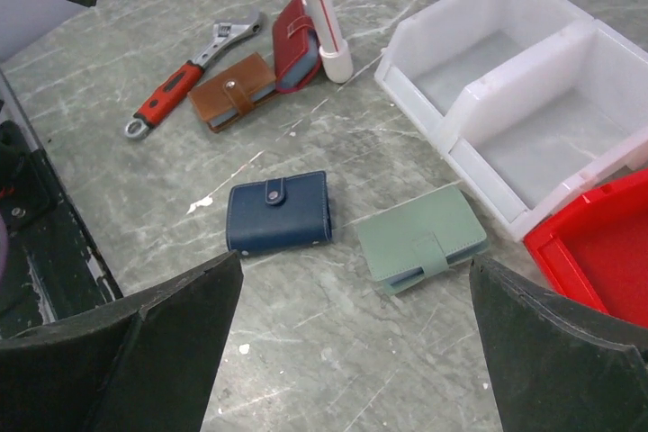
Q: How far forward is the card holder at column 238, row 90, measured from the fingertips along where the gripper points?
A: About 0.335 m
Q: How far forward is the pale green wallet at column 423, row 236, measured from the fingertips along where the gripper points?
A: About 0.128 m
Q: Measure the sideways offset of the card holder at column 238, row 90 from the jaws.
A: 0.153 m left
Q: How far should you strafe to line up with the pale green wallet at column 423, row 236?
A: 0.055 m right
